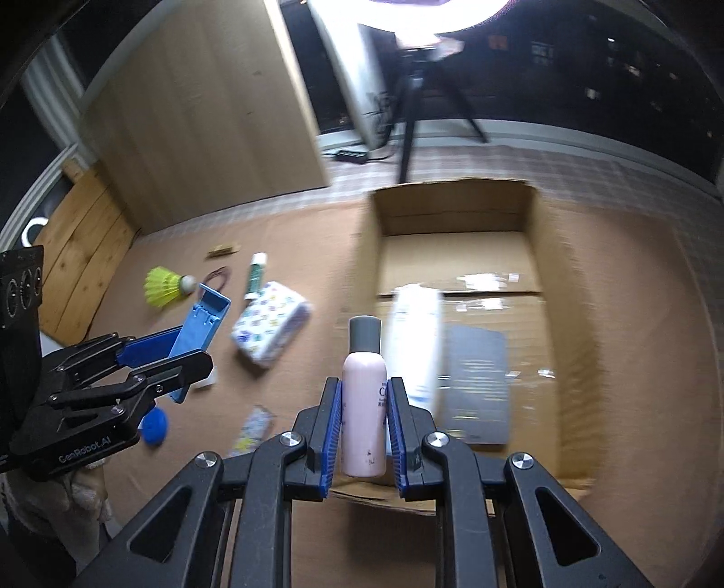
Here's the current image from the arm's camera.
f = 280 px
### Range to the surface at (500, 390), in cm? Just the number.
18.8

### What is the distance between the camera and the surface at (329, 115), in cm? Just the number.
41.3

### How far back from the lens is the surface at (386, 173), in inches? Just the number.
14.6

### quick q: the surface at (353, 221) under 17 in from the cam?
yes

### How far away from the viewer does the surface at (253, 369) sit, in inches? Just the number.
10.4

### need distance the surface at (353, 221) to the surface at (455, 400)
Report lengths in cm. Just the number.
23.9

